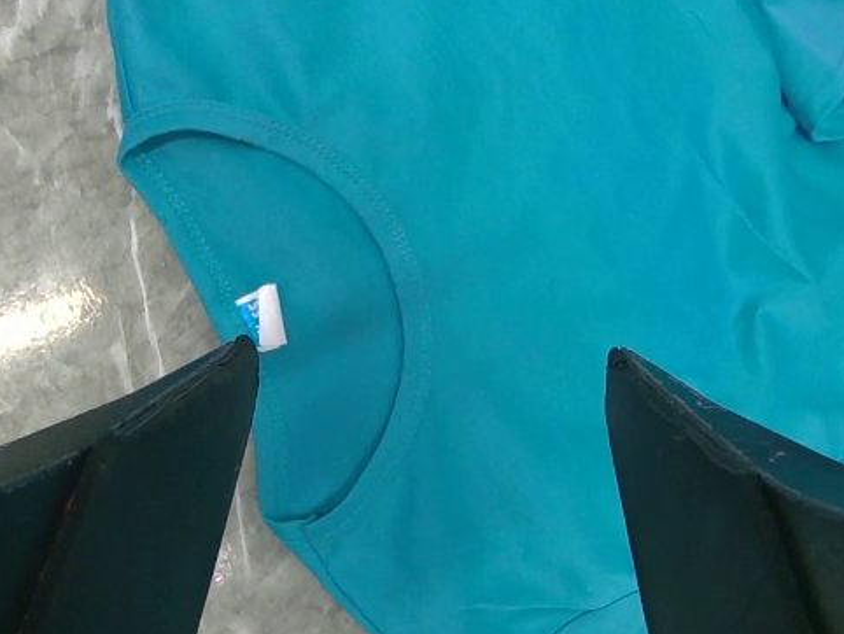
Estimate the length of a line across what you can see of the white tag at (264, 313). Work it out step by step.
Real size ~ 2.5 cm
Opposite edges: (254, 291), (280, 345)
Size in pixels = sqrt((280 - 254)**2 + (345 - 291)**2) = 60 px
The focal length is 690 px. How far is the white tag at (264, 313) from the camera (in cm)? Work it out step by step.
Depth = focal length * real size / size in pixels = 690 * 2.5 / 60 = 28.8 cm
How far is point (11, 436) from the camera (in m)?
0.25
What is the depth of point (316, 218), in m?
0.30
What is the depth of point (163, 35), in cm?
27.9
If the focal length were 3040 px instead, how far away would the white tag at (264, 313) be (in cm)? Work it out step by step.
Depth = focal length * real size / size in pixels = 3040 * 2.5 / 60 = 126.7 cm
